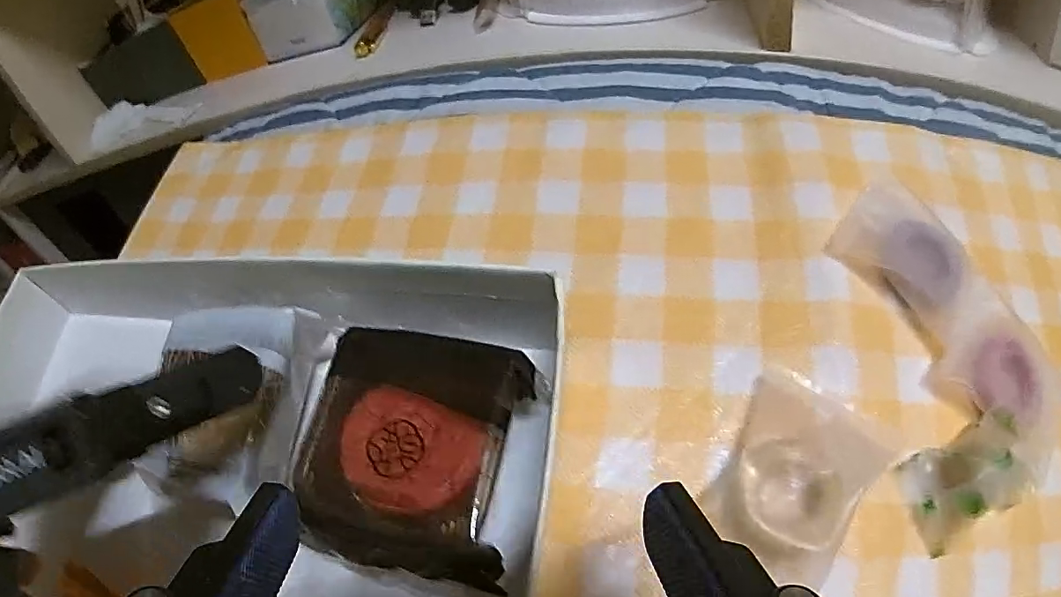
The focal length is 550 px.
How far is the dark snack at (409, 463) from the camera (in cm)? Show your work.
Actual size: about 7.5 cm
Endpoints: (393, 567), (430, 335)
Size in the image = sqrt((430 - 393)^2 + (567 - 335)^2) = 235 px
Depth = focal length * actual size / size in the image = 550 * 7.5 / 235 = 17.6 cm
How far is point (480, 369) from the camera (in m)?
0.170
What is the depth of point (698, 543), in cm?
8.6
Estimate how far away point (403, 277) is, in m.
0.180
